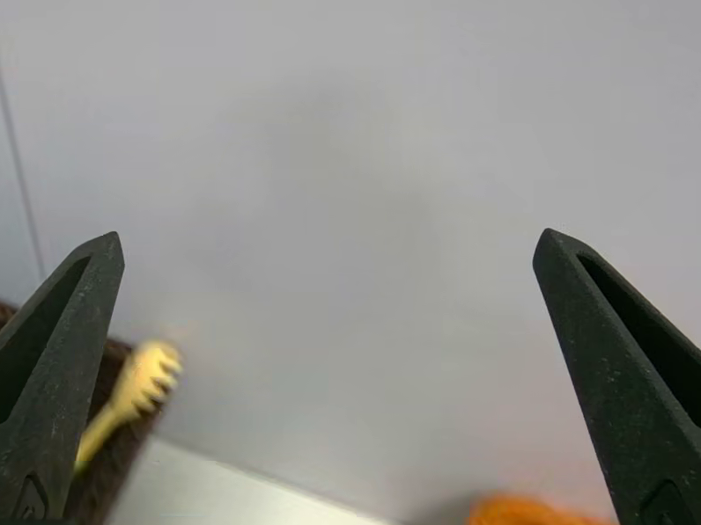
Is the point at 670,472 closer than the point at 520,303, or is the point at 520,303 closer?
the point at 670,472

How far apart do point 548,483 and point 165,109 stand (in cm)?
32.4

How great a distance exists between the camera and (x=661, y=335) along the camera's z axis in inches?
3.89

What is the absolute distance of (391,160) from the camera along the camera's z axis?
0.274 meters

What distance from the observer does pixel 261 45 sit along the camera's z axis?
0.255 m

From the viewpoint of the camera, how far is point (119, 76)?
10.93 inches

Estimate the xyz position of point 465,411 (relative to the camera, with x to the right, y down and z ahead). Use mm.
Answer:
(69, 92, 360)

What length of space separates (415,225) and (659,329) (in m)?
0.196

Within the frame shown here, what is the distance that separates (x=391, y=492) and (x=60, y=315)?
384mm

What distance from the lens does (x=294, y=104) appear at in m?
0.268

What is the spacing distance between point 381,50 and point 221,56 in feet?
0.245

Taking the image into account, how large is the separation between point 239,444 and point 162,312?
13.6cm

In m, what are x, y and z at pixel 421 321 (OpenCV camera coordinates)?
(0.038, 0.033, 0.326)

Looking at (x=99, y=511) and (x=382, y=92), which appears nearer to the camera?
(x=382, y=92)

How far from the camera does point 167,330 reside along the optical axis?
38.0 centimetres

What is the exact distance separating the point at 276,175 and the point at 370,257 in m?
0.066

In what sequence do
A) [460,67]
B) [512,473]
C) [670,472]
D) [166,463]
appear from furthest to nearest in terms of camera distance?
[166,463]
[512,473]
[460,67]
[670,472]

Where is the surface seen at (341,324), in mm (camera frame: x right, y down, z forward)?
(-7, 37, 342)

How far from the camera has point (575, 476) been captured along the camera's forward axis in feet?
1.210

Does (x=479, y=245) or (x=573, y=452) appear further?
(x=573, y=452)

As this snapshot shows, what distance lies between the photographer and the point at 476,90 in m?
0.248

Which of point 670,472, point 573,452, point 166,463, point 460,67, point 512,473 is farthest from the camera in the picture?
point 166,463

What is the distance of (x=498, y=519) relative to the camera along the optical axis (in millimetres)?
364
